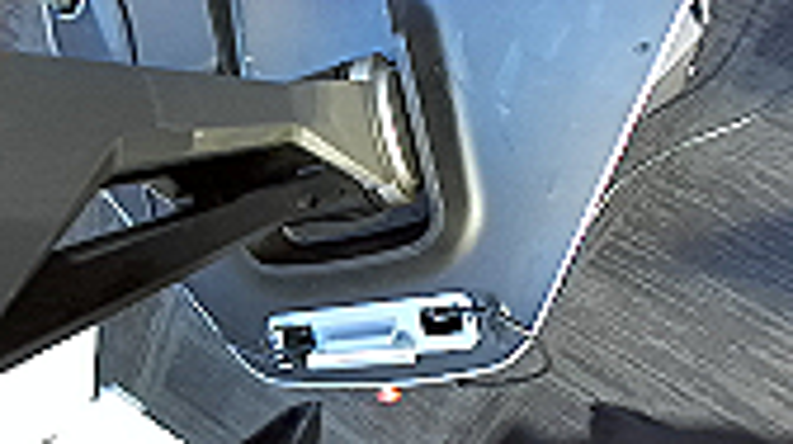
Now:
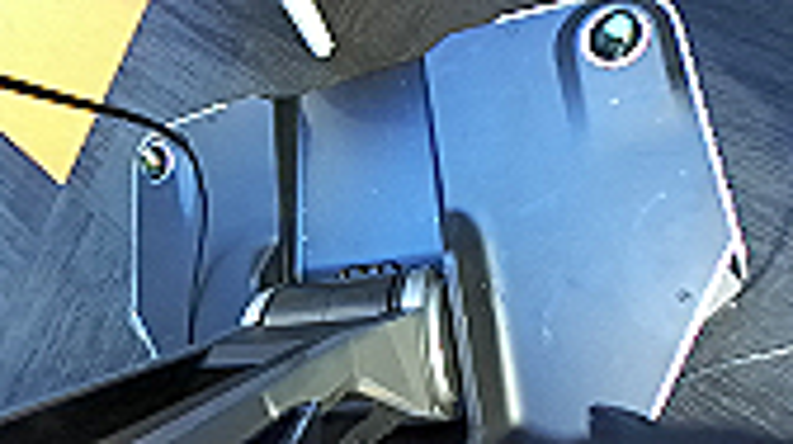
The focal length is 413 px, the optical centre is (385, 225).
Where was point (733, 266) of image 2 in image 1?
[695, 8]
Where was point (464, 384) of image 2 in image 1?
[426, 176]
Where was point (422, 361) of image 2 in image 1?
[374, 135]
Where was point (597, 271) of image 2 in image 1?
[554, 38]
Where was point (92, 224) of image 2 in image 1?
hidden
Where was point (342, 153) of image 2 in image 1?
out of view
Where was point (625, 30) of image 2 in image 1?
out of view
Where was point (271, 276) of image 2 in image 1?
hidden
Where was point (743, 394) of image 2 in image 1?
[696, 184]
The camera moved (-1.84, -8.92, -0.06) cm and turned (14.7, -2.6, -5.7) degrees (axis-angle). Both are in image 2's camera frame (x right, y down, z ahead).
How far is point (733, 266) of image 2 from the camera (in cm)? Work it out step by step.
Same point in image 1: (695, 8)
Lens distortion: small
With the camera's turn undone = (695, 8) rotated by (-14.7, 2.6, 5.7) degrees = (711, 154)
Parallax in y = 154 − 266 = -112 px
Pixels from centre = 154 − 225 = -71 px
Depth = (focal length × move down − pixels from centre × move ahead) ÷ parallax = (413 × (-8.92) − (-71) × (-0.06)) ÷ (-112) = (-3683.96 − 4.26) ÷ (-112) = -3688.22 ÷ (-112) = 32.9 cm
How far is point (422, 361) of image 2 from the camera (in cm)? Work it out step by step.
Same point in image 1: (374, 135)
Lens distortion: small
With the camera's turn undone = (374, 135) rotated by (-14.7, 2.6, 5.7) degrees = (396, 242)
Parallax in y = 242 − 361 = -119 px
Pixels from centre = 242 − 225 = 17 px
Depth = (focal length × move down − pixels from centre × move ahead) ÷ parallax = (413 × (-8.92) − 17 × (-0.06)) ÷ (-119) = (-3683.96 − (-1.02)) ÷ (-119) = -3682.94 ÷ (-119) = 30.9 cm
